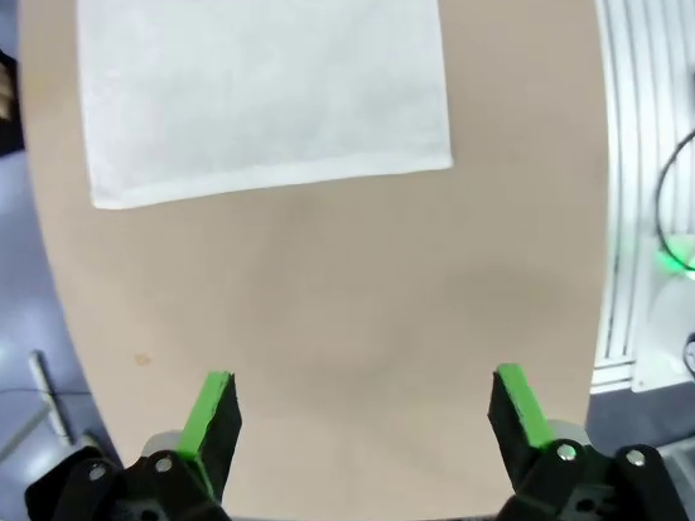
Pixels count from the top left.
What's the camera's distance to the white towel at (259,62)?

That's 36.9 cm.

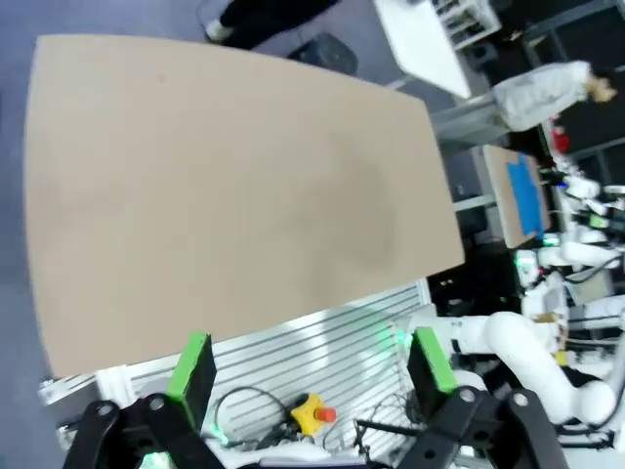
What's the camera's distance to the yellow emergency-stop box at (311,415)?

That's 74.9 cm.

